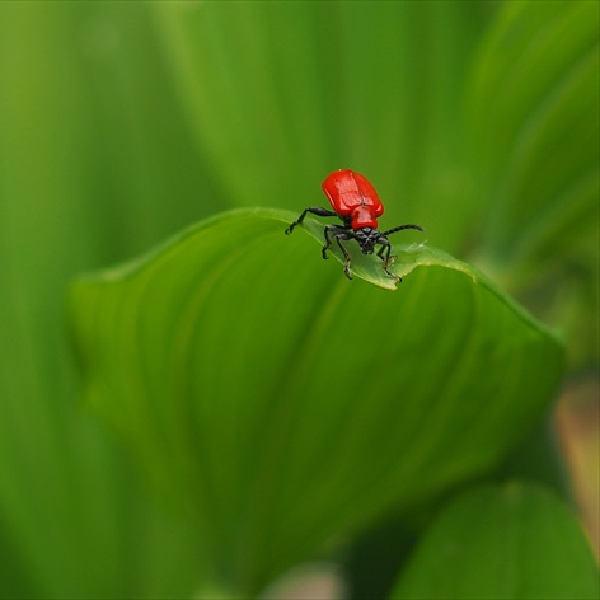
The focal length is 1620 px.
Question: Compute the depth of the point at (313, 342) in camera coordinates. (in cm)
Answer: Roughly 9.1 centimetres from the viewpoint.

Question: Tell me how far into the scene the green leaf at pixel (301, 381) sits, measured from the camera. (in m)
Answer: That's 0.093 metres.

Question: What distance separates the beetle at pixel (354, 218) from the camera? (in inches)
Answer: 3.9 inches or so.

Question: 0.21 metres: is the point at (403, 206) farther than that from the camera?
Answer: no

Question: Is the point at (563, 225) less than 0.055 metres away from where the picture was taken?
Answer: no

